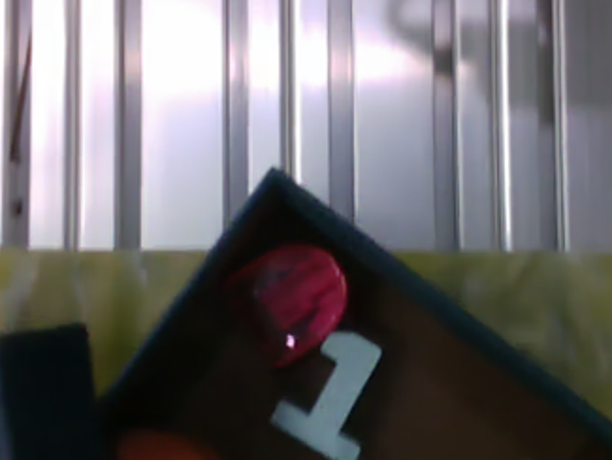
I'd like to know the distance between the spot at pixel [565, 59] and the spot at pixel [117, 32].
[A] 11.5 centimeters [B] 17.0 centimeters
[B] 17.0 centimeters
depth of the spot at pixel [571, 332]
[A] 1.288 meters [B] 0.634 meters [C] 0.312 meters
[C] 0.312 meters
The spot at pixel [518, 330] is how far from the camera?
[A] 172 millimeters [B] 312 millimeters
[B] 312 millimeters
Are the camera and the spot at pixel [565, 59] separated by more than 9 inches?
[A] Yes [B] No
[A] Yes
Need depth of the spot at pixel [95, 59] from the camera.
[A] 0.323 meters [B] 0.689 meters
[A] 0.323 meters
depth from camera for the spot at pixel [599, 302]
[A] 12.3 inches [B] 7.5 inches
[A] 12.3 inches
